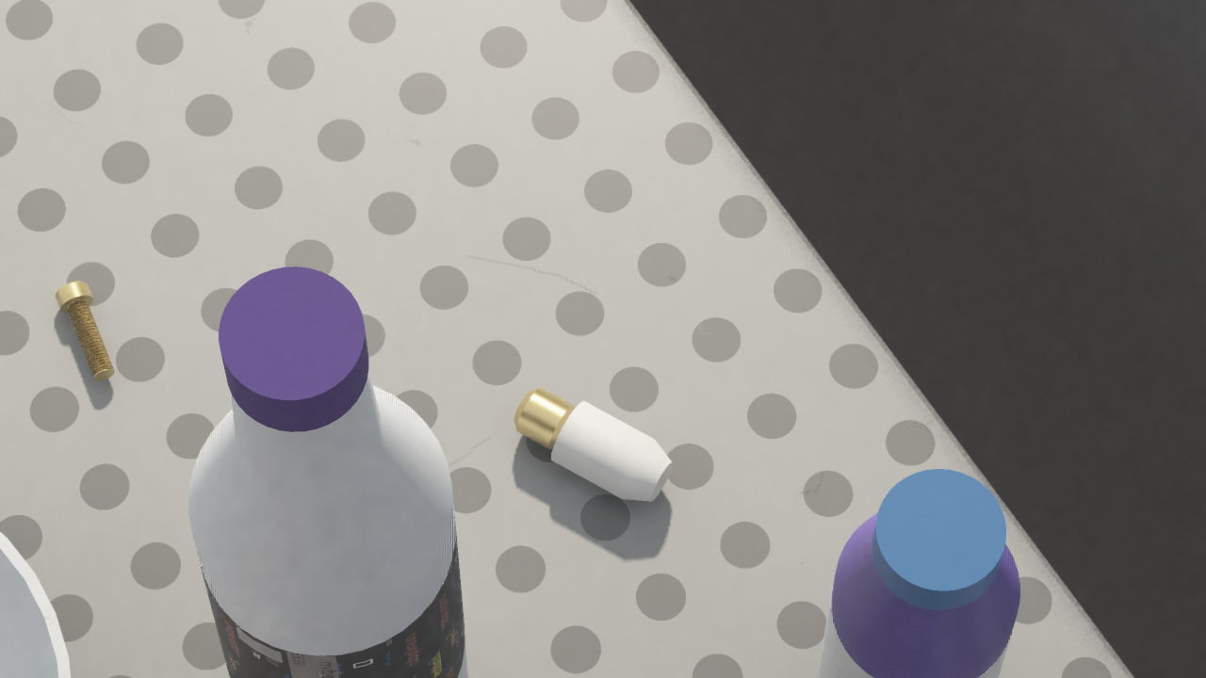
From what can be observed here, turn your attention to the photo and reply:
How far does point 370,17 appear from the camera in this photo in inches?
42.63

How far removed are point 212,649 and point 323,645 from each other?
0.134 meters

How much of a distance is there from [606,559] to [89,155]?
18.5 centimetres

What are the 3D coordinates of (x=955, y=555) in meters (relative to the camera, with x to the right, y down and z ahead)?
(0.081, 0.049, 0.883)

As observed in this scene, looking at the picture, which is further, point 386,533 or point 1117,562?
point 1117,562

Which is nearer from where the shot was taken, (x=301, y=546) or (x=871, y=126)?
(x=301, y=546)

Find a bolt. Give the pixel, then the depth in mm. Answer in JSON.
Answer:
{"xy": [85, 327], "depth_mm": 1037}

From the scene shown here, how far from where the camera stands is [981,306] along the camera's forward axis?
1306mm

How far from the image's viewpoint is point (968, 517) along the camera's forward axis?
0.887 metres

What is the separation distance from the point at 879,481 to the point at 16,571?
0.749 feet

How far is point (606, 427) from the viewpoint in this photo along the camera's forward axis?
1014 mm

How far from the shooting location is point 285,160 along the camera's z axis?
3.493ft

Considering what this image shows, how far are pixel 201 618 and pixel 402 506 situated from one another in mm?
173

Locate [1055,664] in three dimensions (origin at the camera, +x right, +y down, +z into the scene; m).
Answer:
(0.118, 0.085, 1.007)

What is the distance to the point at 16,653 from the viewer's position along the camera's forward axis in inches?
38.93

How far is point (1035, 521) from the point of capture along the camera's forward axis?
54.21 inches

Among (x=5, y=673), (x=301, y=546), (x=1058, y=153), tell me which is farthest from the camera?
(x=1058, y=153)

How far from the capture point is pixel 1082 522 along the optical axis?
133.2 centimetres
